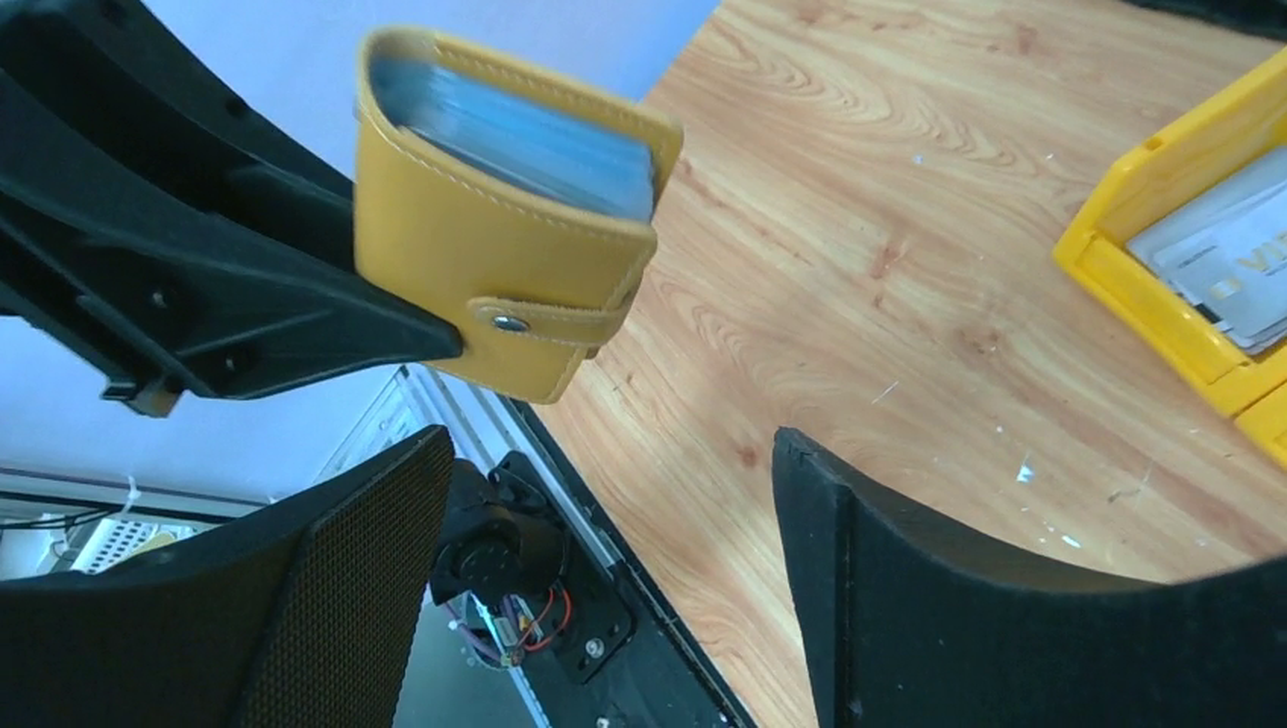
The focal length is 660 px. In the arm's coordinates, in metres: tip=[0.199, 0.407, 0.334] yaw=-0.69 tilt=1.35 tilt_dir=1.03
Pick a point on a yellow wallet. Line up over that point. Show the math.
Yellow wallet: pixel (521, 266)
Where the gripper would land: (910, 582)
Offset right in the image ≈ -0.010 m
Offset up in the image ≈ 0.039 m
Image right, in the arm's axes = (cos(yaw), sin(yaw)) = (cos(-0.69), sin(-0.69)) = (0.771, -0.637)
Image up, in the arm's axes = (-sin(yaw), cos(yaw)) = (0.637, 0.771)
Move = offset right × image right + offset up × image up = -0.010 × (0.771, -0.637) + 0.039 × (0.637, 0.771) = (0.017, 0.036) m
New position = tip + move = (0.199, 0.407) + (0.017, 0.036) = (0.216, 0.443) m
Length of the move = √(0.017² + 0.036²) = 0.040 m
Lined up before moving (within 0.02 m)? 0.040 ≥ 0.02, so no
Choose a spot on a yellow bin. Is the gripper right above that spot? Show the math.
Yellow bin: pixel (1231, 129)
Where the gripper would land: (910, 582)
Offset right in the image ≈ 0.200 m
Offset up in the image ≈ 0.196 m
Image right, in the arm's axes = (cos(yaw), sin(yaw)) = (cos(-0.69), sin(-0.69)) = (0.771, -0.637)
Image up, in the arm's axes = (-sin(yaw), cos(yaw)) = (0.637, 0.771)
Move = offset right × image right + offset up × image up = 0.200 × (0.771, -0.637) + 0.196 × (0.637, 0.771) = (0.279, 0.024) m
New position = tip + move = (0.199, 0.407) + (0.279, 0.024) = (0.478, 0.431) m
Length of the move = √(0.279² + 0.024²) = 0.280 m
Lined up (within 0.02 m)? 0.280 ≥ 0.02, so no
